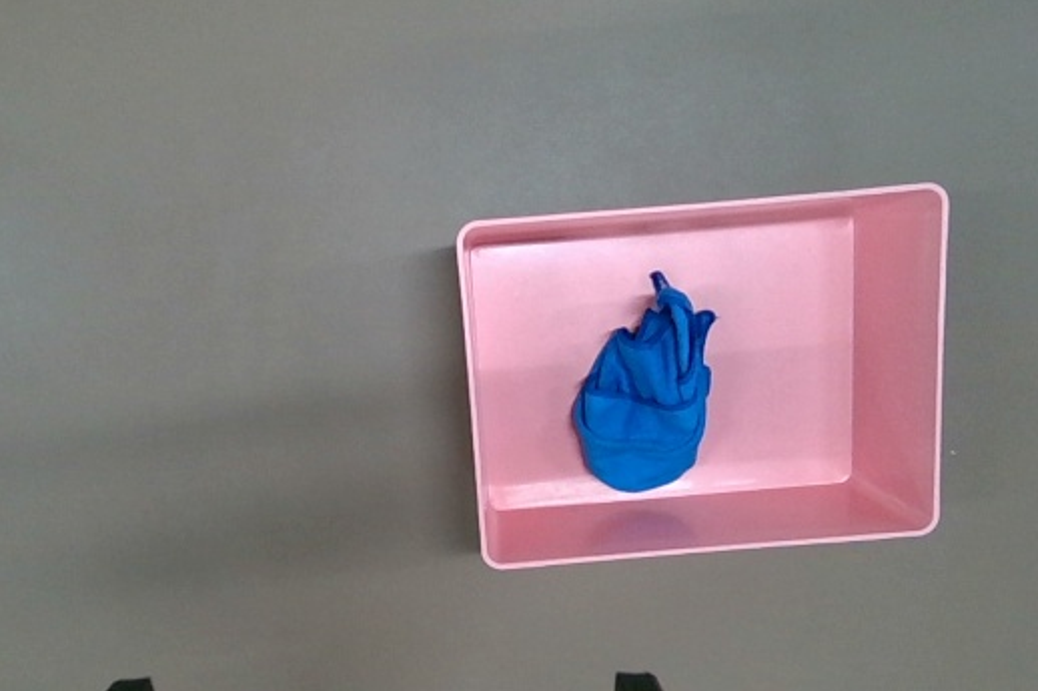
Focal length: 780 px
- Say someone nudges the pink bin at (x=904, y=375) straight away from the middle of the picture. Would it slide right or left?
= right
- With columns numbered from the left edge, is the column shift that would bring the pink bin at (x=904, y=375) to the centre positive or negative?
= negative
